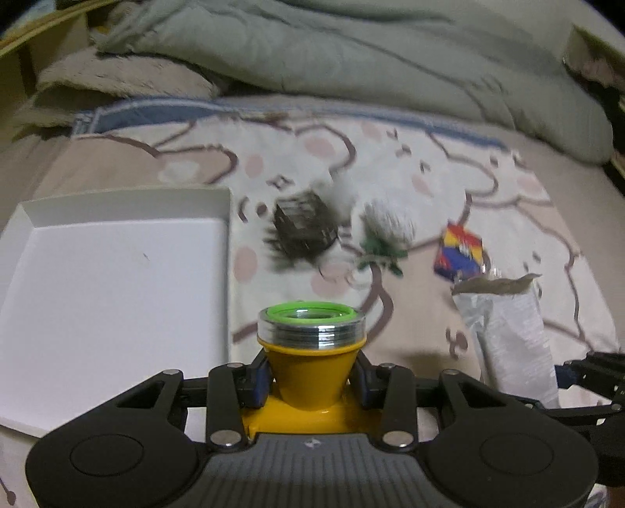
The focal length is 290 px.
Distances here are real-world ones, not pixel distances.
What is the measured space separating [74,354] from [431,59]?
0.91 metres

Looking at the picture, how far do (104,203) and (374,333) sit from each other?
0.35m

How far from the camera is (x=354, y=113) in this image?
484mm

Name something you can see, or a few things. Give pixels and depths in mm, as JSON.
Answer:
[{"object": "yellow flashlight", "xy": [310, 352], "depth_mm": 104}, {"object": "dark woven ball", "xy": [304, 231], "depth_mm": 295}, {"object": "colourful packet", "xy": [461, 254], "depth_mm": 337}, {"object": "white tray", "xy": [116, 274], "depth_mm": 273}]

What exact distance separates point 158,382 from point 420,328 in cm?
26.6

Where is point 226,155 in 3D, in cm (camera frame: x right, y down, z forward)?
(-13.0, -19.7, 39.8)

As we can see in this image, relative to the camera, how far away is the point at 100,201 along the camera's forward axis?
0.28 meters

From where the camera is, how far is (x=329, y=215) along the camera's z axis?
32.8 cm

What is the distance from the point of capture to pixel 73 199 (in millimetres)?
264

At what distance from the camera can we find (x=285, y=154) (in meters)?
0.41

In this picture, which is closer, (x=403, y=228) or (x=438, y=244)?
(x=403, y=228)

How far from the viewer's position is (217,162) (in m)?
0.39

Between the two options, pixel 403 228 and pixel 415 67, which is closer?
pixel 403 228

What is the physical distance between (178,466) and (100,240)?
0.35 m

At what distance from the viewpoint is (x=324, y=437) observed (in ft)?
0.20

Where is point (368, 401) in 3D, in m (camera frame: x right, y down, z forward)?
(0.021, 0.043, 0.101)

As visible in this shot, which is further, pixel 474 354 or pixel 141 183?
pixel 141 183

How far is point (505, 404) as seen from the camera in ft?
0.22
